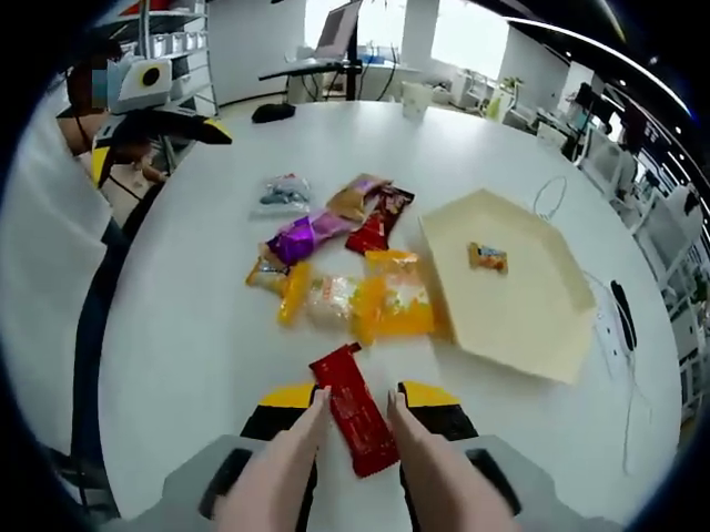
Nearer to camera: the cream tray at (521, 299), or the red packet at (353, 421)? red packet
i need the depth for the spot at (253, 106)
Report lengths in centimeters. Digits only. 272.8
Which one is deeper in the image, the spot at (273, 303) or the spot at (444, 238)? spot at (444, 238)
Which one is more in the foreground, the white desk at (200, 333) or the spot at (304, 196)? white desk at (200, 333)
Would the spot at (181, 137) be more than 50 cm from the camera in this shot? no
The cream tray at (521, 299) and the white desk at (200, 333): distance (centimeters)? Digits only. 28.7
Guess how far the spot at (341, 310) is from the lens. Report lengths in centimeters. Digits only. 15.7
Need depth of the spot at (348, 302) from the camera. Report lengths in centimeters. Digits only. 16.0
